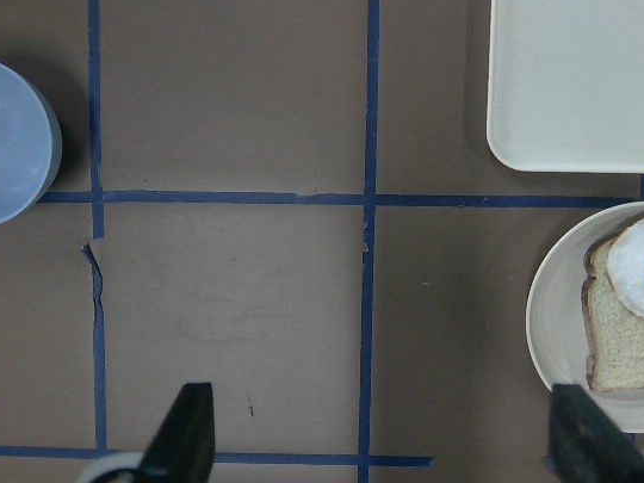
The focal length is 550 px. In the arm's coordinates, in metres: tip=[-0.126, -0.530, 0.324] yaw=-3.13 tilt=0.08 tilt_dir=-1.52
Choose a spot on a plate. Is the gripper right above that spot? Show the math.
Plate: at (555, 328)
Going straight down, the gripper lands at: (353, 252)
Offset right in the image ≈ 0.175 m
Offset up in the image ≈ -0.070 m
Image right, in the arm's axes = (cos(yaw), sin(yaw)) = (cos(-3.13), sin(-3.13)) = (-1.000, -0.012)
Image up, in the arm's axes = (-sin(yaw), cos(yaw)) = (0.012, -1.000)
Move = offset right * image right + offset up * image up = 0.175 * (-1.000, -0.012) + (-0.070) * (0.012, -1.000) = (-0.176, 0.068) m
Target = tip + move = (-0.126, -0.530) + (-0.176, 0.068) = (-0.302, -0.462) m
Distance to move = sqrt((-0.176)^2 + 0.068^2) = 0.189 m
Lined up (within 0.02 m)? 0.189 >= 0.02, so no
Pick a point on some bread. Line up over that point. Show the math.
Bread: at (637, 352)
Going straight down, the gripper lands at: (353, 252)
Offset right in the image ≈ 0.239 m
Offset up in the image ≈ -0.089 m
Image right, in the arm's axes = (cos(yaw), sin(yaw)) = (cos(-3.13), sin(-3.13)) = (-1.000, -0.012)
Image up, in the arm's axes = (-sin(yaw), cos(yaw)) = (0.012, -1.000)
Move = offset right * image right + offset up * image up = 0.239 * (-1.000, -0.012) + (-0.089) * (0.012, -1.000) = (-0.240, 0.086) m
Target = tip + move = (-0.126, -0.530) + (-0.240, 0.086) = (-0.366, -0.444) m
Distance to move = sqrt((-0.240)^2 + 0.086^2) = 0.255 m
Lined up already (within 0.02 m)? 0.255 >= 0.02, so no
